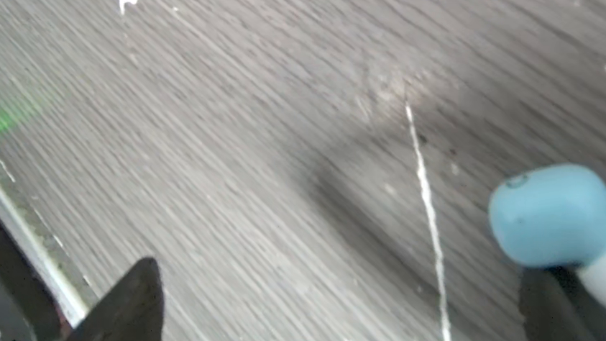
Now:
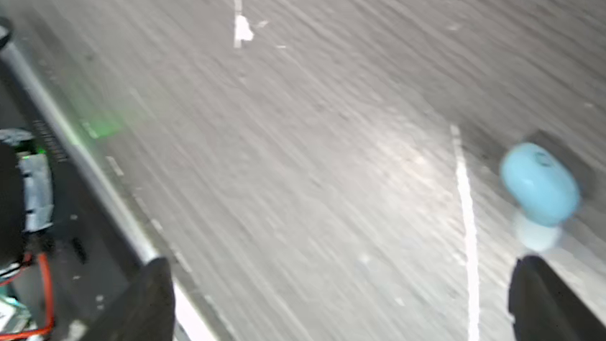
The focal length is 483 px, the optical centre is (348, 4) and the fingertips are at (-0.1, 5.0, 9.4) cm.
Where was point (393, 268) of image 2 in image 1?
[339, 302]
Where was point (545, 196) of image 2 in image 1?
[544, 210]
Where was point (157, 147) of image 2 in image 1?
[48, 147]
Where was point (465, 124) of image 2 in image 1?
[422, 104]
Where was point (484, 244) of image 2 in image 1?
[457, 273]
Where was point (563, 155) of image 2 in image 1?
[570, 147]
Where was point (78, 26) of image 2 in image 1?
out of view
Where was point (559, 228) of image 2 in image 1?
[566, 253]
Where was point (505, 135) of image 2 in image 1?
[481, 119]
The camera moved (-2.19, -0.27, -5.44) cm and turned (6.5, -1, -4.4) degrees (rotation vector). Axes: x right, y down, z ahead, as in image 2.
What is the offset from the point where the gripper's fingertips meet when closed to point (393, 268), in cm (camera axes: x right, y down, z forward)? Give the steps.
Same point in image 1: (339, 302)
Lens distortion: small
Corrected for the turn = (339, 302) rotated by (-6.5, 1, 4.4) degrees = (320, 382)
Shift in y = 382 - 268 = 114 px
Pixels from centre = 382 - 4 = 378 px
Depth = (focal length × move down - pixels from centre × move ahead) / shift = (483 × (-0.27) - 378 × (-5.44)) / 114 = (-130.41 - (-2056.32)) / 114 = 1925.91 / 114 = 16.9 cm
Right of the camera ≈ 1.6 cm
Down from the camera ≈ 8.6 cm
From the fingertips = (right, down, depth) - fingertips = (1.6, 8.6, 16.9) - (-0.1, 5.0, 9.4) = (1.7, 3.6, 7.5) cm
Would closing now pinch that exact spot? no
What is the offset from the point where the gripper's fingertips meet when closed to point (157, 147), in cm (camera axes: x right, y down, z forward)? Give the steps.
Same point in image 1: (48, 147)
Lens distortion: small
Corrected for the turn = (48, 147) rotated by (-6.5, 1, 4.4) degrees = (36, 183)
Shift in x = 36 - 157 = -121 px
Pixels from centre = 36 - 348 = -312 px
Depth = (focal length × move right - pixels from centre × move ahead) / shift = (483 × (-2.19) - (-312) × (-5.44)) / (-121) = (-1057.77 - 1697.28) / (-121) = -2755.05 / (-121) = 22.8 cm
Right of the camera ≈ -9.0 cm
Down from the camera ≈ 6.3 cm
From the fingertips = (right, down, depth) - fingertips = (-9.0, 6.3, 22.8) - (-0.1, 5.0, 9.4) = (-8.9, 1.3, 13.4) cm
Would closing now pinch that exact spot? no
